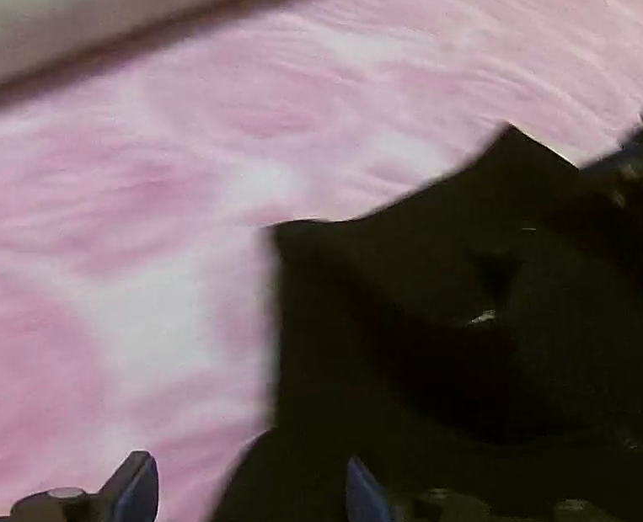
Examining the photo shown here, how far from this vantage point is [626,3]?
0.526m

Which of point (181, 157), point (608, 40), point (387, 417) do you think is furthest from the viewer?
point (608, 40)

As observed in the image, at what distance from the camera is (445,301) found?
228 mm

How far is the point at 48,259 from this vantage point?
0.252 m

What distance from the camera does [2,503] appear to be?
18.7cm

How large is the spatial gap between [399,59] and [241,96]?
0.110 metres

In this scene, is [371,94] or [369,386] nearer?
[369,386]

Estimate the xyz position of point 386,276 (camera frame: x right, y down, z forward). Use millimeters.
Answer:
(24, 6, 235)

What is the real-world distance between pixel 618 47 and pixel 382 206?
0.308m

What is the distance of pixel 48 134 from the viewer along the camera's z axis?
0.297 metres

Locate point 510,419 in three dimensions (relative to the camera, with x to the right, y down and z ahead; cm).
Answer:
(6.6, 5.4, 20.8)

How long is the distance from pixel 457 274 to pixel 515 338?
35 millimetres

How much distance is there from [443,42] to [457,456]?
0.974 feet

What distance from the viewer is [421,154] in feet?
1.062

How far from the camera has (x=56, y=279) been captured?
247 millimetres

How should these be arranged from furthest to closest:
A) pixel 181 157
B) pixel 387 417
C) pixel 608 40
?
pixel 608 40 → pixel 181 157 → pixel 387 417

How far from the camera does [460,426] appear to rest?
0.209 m

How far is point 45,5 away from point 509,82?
0.280 meters

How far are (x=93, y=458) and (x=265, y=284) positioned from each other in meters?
0.098

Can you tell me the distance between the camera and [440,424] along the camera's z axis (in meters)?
0.209

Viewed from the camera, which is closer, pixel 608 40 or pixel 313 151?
pixel 313 151

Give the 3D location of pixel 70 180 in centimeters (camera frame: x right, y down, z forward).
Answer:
(-11.7, -4.0, 27.9)
